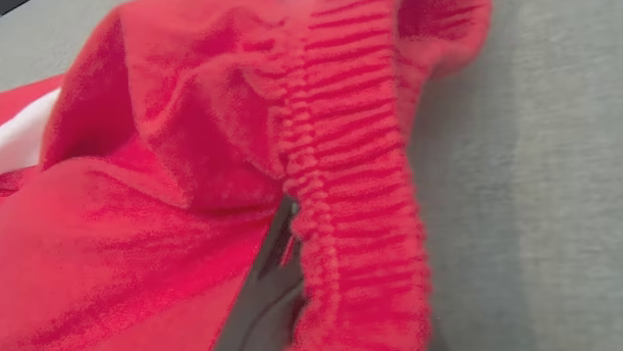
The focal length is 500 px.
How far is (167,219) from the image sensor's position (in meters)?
0.120

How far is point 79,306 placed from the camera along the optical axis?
125mm

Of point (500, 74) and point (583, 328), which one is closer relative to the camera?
point (583, 328)

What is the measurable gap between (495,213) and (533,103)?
0.086 ft

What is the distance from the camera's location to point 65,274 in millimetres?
128

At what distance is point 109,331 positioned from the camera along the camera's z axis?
0.124 m

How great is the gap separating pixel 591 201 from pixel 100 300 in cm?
11.0

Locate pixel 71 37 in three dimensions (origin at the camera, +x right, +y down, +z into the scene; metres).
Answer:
(-0.138, -0.080, 0.290)

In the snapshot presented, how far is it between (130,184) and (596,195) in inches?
4.07

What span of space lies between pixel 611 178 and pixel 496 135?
0.081ft

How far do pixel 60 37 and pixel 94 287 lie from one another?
0.752 ft

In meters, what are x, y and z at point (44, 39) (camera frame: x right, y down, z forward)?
(-0.169, -0.086, 0.316)

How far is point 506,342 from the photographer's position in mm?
88

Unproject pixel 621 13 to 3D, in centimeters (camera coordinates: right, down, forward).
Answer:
(6.7, -3.5, 10.5)

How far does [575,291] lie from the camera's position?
0.085 m

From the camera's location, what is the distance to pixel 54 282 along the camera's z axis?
12.9 cm

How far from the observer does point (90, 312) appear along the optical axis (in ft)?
0.410

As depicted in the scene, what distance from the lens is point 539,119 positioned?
104 mm

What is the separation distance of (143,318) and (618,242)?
10.2 cm
